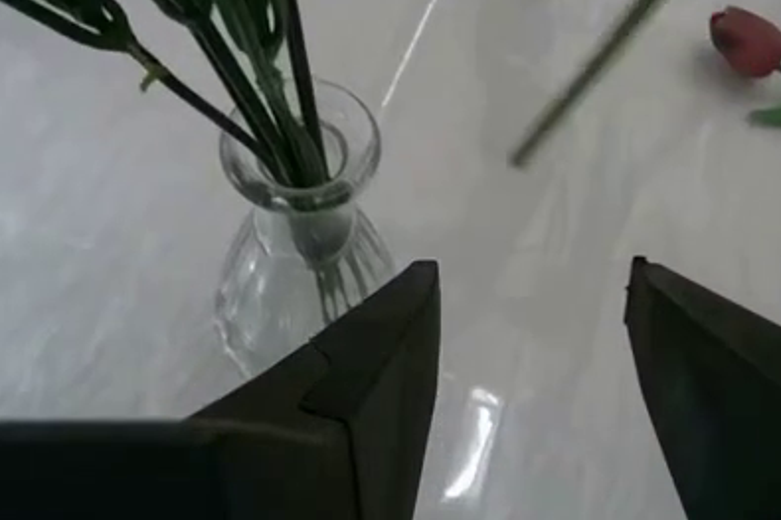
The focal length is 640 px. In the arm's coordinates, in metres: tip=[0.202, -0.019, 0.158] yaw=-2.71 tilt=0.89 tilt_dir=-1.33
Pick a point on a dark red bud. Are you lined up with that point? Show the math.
Dark red bud: at (750, 40)
Where the gripper would land, going straight down: (410, 433)
Offset right in the image: about 0.185 m
Offset up in the image: about 0.217 m
Image right, in the arm's axes = (cos(yaw), sin(yaw)) = (cos(-2.71), sin(-2.71)) = (-0.908, -0.418)
Image up, in the arm's axes = (-sin(yaw), cos(yaw)) = (0.418, -0.908)
Move = offset right * image right + offset up * image up = 0.185 * (-0.908, -0.418) + 0.217 * (0.418, -0.908) = (-0.077, -0.274) m
New position = tip + move = (0.202, -0.019) + (-0.077, -0.274) = (0.125, -0.293) m
Distance to move = sqrt((-0.077)^2 + (-0.274)^2) = 0.285 m
Lined up (within 0.02 m)? 0.285 >= 0.02, so no
